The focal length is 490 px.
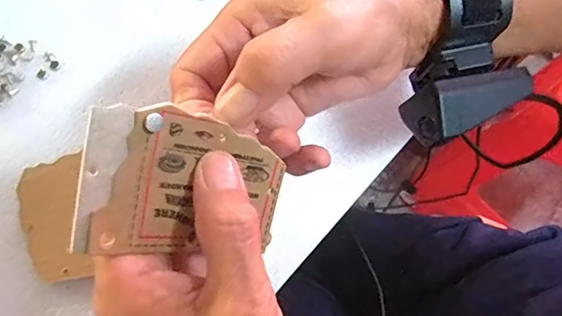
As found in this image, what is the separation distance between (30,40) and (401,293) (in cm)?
33.1

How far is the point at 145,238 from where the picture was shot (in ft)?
0.604

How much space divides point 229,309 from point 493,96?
0.178m

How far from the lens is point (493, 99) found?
0.260m

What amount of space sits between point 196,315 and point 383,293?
0.885ft

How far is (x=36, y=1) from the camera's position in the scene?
0.328 m

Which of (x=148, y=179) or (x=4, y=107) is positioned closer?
(x=148, y=179)

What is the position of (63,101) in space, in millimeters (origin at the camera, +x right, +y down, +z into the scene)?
(-137, -35, 311)

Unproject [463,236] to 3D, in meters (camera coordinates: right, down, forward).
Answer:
(0.162, 0.070, 0.439)

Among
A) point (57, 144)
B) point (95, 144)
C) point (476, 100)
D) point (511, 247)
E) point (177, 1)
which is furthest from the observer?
point (511, 247)

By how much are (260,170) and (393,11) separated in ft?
0.306

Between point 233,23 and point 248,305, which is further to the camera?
point 233,23

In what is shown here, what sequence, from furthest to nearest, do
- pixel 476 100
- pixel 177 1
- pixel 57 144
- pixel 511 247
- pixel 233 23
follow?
pixel 511 247 > pixel 177 1 > pixel 57 144 > pixel 476 100 > pixel 233 23

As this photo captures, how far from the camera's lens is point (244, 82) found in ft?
0.634

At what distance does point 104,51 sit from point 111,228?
184 millimetres

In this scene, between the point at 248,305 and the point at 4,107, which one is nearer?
the point at 248,305

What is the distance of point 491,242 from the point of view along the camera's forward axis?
423mm

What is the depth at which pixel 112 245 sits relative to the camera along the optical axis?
0.576 feet

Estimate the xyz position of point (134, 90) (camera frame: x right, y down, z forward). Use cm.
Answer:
(-9.3, -4.3, 31.6)

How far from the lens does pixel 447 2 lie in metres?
0.238

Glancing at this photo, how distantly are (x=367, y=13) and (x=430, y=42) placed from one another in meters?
0.058

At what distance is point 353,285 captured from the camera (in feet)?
1.407

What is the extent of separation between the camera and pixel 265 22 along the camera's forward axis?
21.8 centimetres
